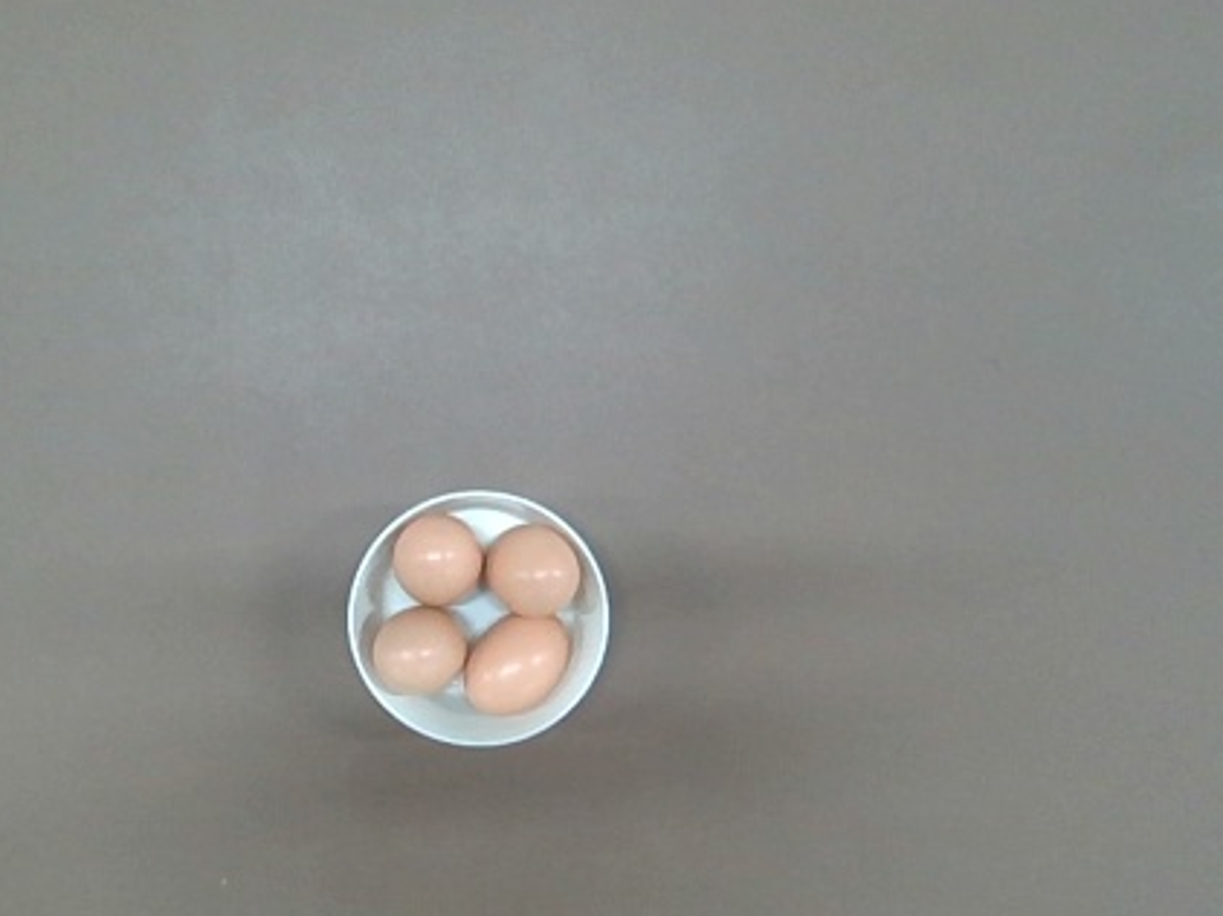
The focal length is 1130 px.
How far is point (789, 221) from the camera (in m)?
0.533
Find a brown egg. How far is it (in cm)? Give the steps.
Position in the image: (517, 662)
Edges: (468, 666), (563, 666)
Size in pixels = 563 - 468 = 95 px
Physical size ≈ 4.4 cm
Distance = focal length × physical size / size in pixels = 1130 × 4.4 / 95 = 52.3 cm
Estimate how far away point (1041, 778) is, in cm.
57.2
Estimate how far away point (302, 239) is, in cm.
53.2
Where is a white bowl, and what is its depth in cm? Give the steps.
Position in the image: (439, 717)
Edges: (349, 618), (607, 618)
Size in pixels = 607 - 349 = 258 px
Physical size ≈ 12.0 cm
Distance = focal length × physical size / size in pixels = 1130 × 12.0 / 258 = 52.6 cm
